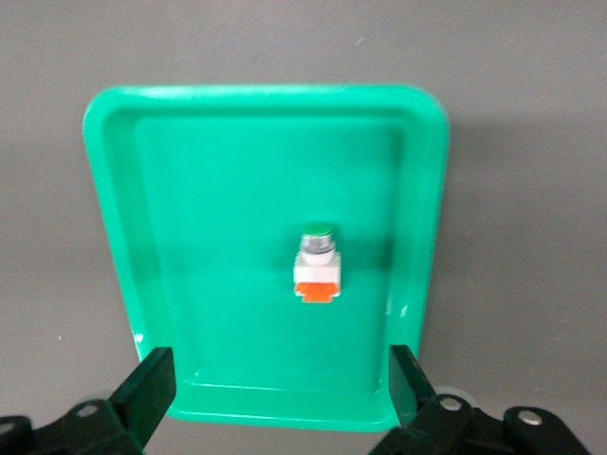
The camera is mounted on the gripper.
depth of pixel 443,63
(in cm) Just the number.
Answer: 26
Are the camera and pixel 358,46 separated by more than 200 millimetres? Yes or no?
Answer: Yes
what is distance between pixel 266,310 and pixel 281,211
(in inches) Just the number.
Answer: 4
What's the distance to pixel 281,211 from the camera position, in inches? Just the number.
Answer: 12
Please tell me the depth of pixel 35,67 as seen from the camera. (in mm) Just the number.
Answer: 281
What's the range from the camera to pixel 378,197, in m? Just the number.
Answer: 0.30
